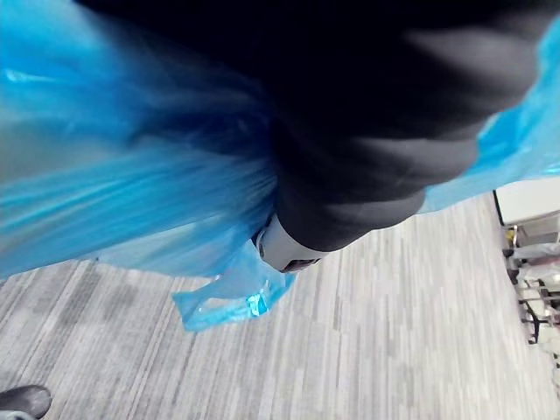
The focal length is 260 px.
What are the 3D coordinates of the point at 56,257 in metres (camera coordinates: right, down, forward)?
(-0.069, 0.012, 0.080)

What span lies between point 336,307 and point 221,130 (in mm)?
992

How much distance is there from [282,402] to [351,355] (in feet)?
1.099

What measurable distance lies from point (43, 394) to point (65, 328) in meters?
0.106

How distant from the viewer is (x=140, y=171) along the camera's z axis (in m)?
0.067

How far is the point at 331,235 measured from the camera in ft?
0.306

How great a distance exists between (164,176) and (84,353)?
1.979 ft

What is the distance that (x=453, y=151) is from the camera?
0.213 ft

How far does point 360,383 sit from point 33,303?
0.978m

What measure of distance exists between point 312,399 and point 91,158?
3.105ft

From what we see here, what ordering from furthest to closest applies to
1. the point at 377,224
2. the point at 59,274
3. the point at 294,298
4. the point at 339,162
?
1. the point at 294,298
2. the point at 59,274
3. the point at 377,224
4. the point at 339,162

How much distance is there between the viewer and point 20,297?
0.456m

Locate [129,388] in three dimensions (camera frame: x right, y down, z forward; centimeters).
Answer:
(-31.1, 33.4, 52.3)

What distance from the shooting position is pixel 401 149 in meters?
0.063

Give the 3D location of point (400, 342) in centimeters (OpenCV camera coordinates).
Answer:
(50.8, 55.4, 118.6)

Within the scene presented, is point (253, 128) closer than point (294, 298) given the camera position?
Yes

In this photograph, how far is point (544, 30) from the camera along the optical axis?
3.8cm

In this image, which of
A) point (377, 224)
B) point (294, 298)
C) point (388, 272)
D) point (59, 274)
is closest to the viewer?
point (377, 224)

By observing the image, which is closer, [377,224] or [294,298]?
[377,224]

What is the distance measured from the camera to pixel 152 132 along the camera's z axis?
6.1 cm

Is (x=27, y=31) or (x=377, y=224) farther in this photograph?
(x=377, y=224)

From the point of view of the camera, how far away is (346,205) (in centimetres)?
7.9

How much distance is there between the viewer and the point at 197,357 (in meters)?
0.619
